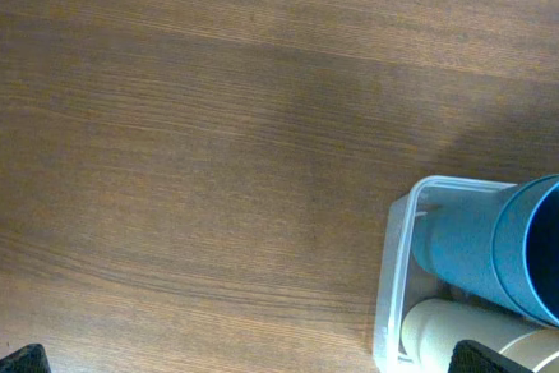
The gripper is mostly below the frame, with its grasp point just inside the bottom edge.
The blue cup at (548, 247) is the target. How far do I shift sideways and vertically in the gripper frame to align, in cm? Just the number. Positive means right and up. (21.3, -7.8)
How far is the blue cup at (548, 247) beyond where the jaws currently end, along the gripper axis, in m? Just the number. 0.188
